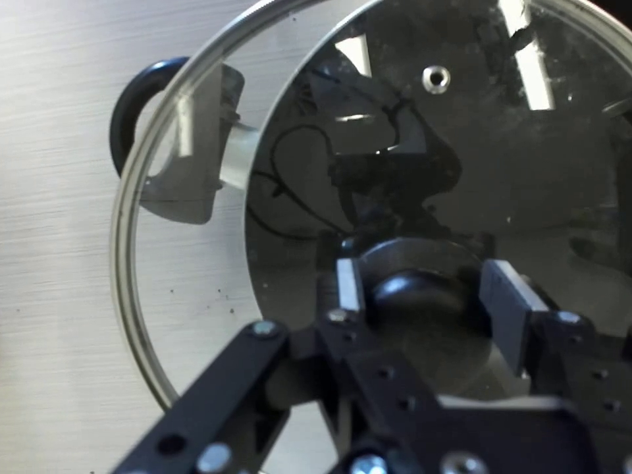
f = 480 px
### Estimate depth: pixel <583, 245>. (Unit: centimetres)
19.7 cm

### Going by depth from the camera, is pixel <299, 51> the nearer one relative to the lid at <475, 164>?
no

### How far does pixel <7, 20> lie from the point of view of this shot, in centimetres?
35.4 cm

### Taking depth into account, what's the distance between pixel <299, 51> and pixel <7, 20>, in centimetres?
21.7 cm

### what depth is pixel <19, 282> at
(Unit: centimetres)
39.4 cm

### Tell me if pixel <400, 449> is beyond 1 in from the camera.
yes

